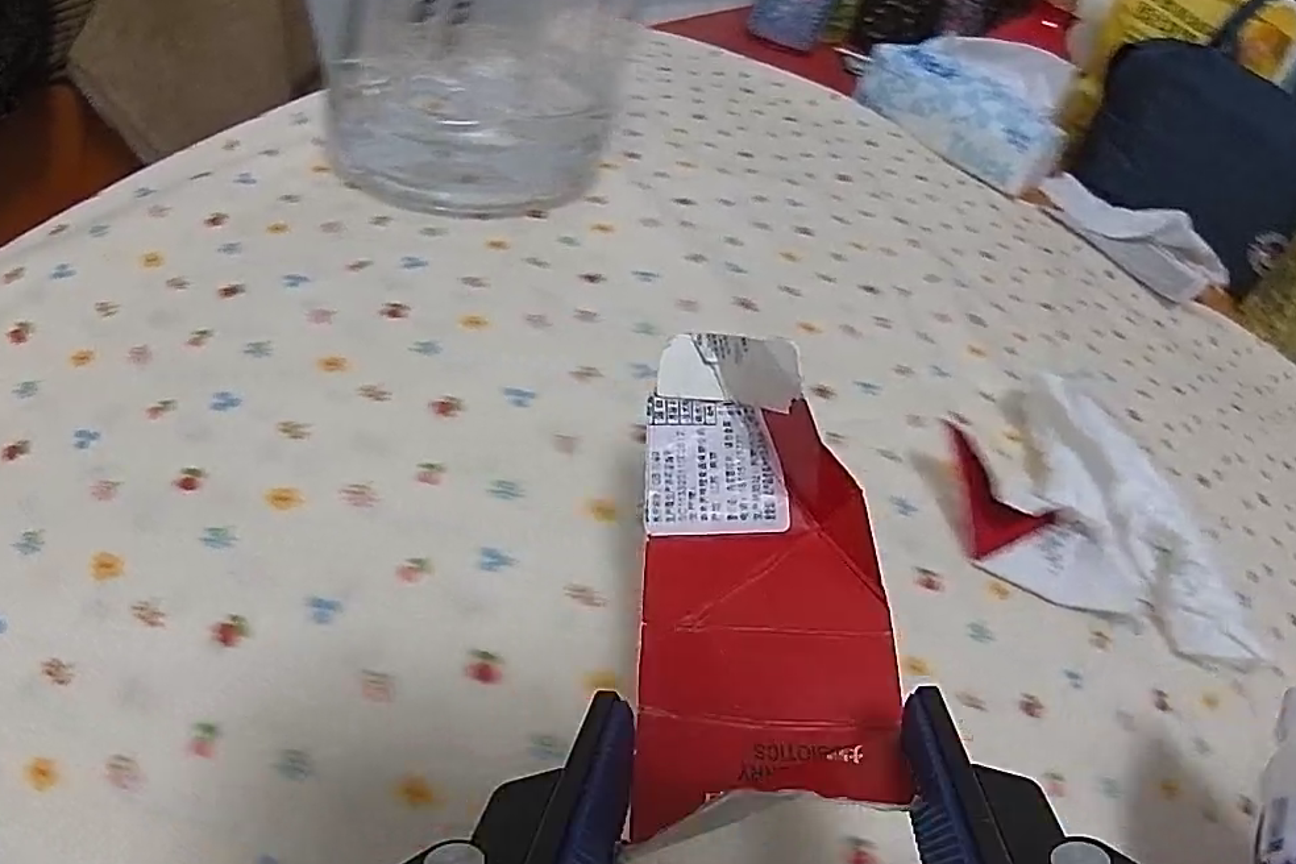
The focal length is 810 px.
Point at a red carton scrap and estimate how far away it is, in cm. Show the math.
Pixel: (765, 636)
Edges: (643, 590), (877, 566)
Apparent span = √((877 - 643)² + (590 - 566)²) = 235 px
Real span ≈ 4.5 cm
Distance = focal length · real span / apparent span = 810 · 4.5 / 235 = 15.5 cm
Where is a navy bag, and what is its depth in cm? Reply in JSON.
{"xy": [1191, 131], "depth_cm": 55.4}
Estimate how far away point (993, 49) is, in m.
0.488
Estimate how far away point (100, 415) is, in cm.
15.9
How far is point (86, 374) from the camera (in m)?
0.164
